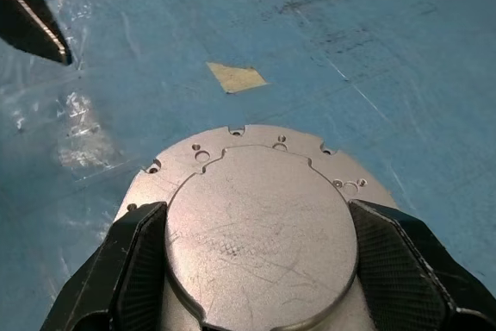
Taking its longest dimension, the small pale scrap measures about 3cm.
The small pale scrap lies at roughly 19cm from the camera.
